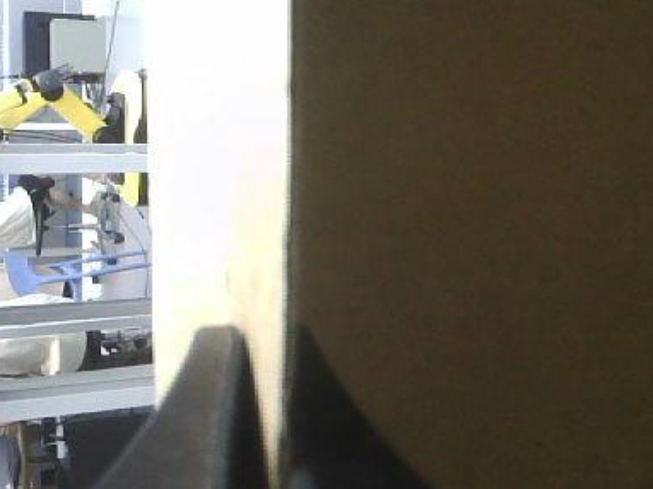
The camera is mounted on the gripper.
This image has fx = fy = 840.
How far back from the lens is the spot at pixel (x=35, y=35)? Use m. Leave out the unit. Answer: 4.87
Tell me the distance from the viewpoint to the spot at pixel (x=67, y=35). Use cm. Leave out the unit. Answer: 494
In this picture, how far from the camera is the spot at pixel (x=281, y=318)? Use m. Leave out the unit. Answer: 0.10
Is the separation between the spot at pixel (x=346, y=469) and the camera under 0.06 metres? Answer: Nope.
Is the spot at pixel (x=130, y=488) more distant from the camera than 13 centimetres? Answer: Nope.
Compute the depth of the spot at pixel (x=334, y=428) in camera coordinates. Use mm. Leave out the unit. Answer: 90
